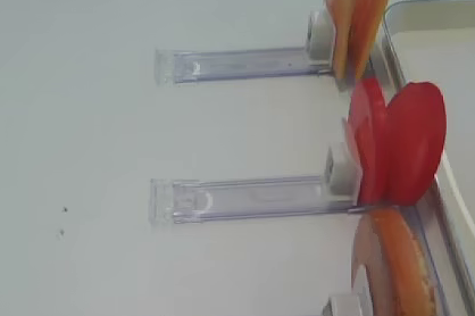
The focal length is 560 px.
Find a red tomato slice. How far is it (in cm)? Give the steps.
Location: (417, 110)
Edge pixels: (417, 83), (417, 200)
Span in pixels = 200 - 83 = 117 px
True span ≈ 7.3 cm
Distance from the camera = focal length * true span / span in pixels = 560 * 7.3 / 117 = 34.9 cm
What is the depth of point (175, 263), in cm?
37.1
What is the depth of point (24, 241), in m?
0.382
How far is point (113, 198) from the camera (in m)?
0.403
